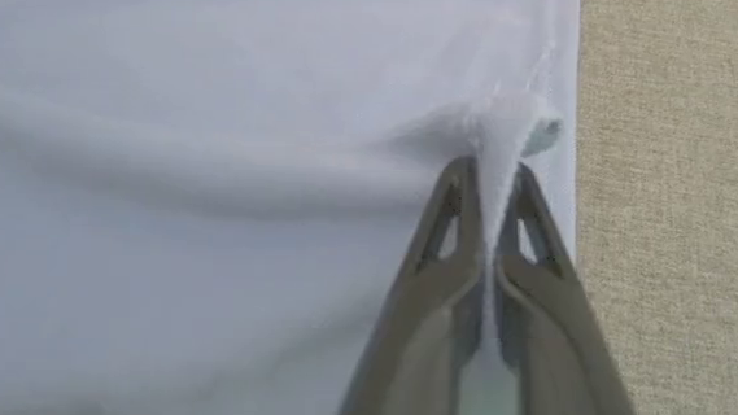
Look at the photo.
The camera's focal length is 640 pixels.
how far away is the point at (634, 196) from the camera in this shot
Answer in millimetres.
Estimated at 198 millimetres.

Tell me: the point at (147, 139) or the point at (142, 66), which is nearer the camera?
The point at (147, 139).

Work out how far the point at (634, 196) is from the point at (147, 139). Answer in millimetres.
Roughly 151 millimetres.

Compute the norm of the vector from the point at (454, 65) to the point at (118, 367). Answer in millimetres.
I'd say 139 millimetres.

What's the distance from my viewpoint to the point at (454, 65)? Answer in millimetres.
About 228 millimetres from the camera.

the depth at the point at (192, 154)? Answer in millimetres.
That's 193 millimetres.

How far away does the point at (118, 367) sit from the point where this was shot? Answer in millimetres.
The point at (118, 367) sits about 179 millimetres away.

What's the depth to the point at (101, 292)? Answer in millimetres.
The depth is 190 millimetres.

